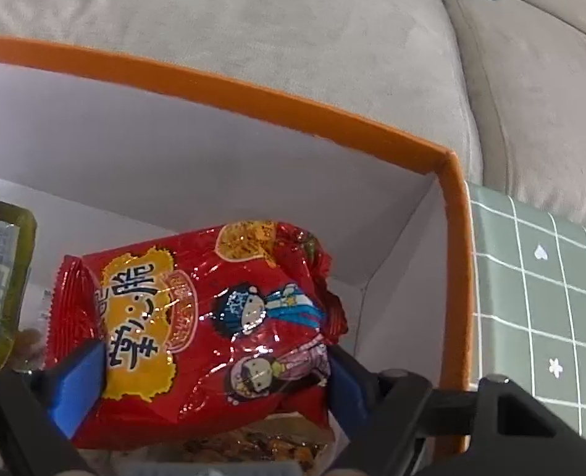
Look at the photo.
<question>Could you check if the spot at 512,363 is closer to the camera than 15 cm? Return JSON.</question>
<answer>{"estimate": false}</answer>
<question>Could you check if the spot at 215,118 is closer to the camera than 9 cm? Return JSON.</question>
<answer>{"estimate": false}</answer>
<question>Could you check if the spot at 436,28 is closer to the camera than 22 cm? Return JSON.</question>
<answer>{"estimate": false}</answer>
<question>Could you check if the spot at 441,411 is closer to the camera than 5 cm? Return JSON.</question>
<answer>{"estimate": false}</answer>
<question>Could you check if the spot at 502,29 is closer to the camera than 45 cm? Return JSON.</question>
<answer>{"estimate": false}</answer>
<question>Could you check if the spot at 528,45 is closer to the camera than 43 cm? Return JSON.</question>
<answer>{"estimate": false}</answer>
